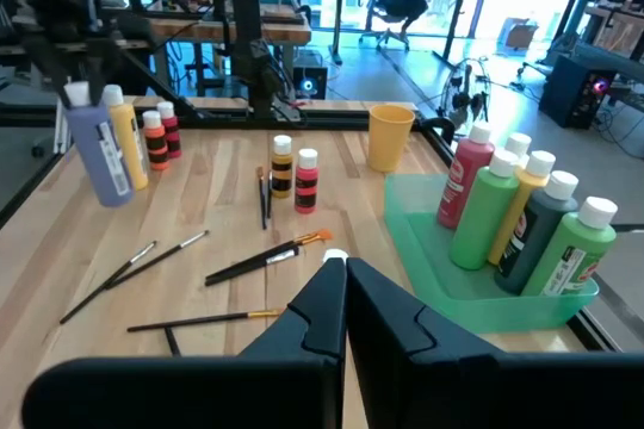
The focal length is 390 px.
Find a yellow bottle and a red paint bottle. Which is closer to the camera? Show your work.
Yellow bottle: pixel (533, 176), depth ~ 44.7 cm
Red paint bottle: pixel (305, 196), depth ~ 57.9 cm
Compare the depths: 44.7 < 57.9
Answer: yellow bottle
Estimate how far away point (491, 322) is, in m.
0.419
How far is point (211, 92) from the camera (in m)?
2.958
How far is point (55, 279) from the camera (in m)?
0.456
